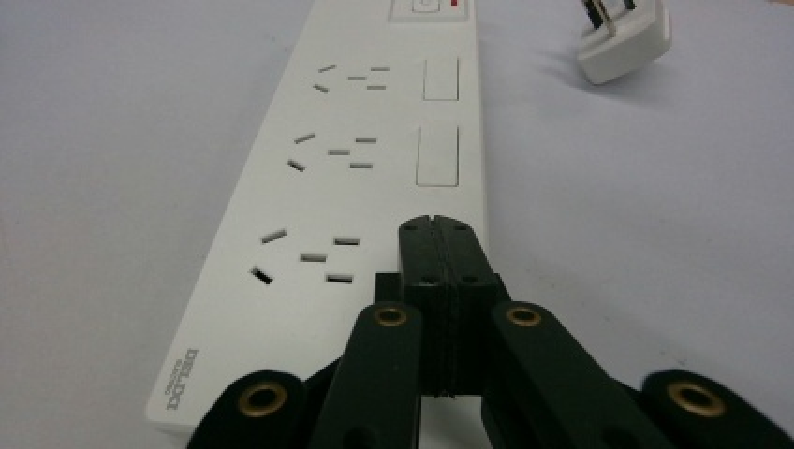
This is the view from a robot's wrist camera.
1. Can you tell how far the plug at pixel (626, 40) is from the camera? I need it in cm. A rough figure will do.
17 centimetres.
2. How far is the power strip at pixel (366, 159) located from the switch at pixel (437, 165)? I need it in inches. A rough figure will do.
1 inch.
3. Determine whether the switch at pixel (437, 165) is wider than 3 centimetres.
No.
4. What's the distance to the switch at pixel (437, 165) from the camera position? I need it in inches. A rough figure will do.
5 inches.
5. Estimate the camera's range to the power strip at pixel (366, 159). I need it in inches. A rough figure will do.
6 inches.
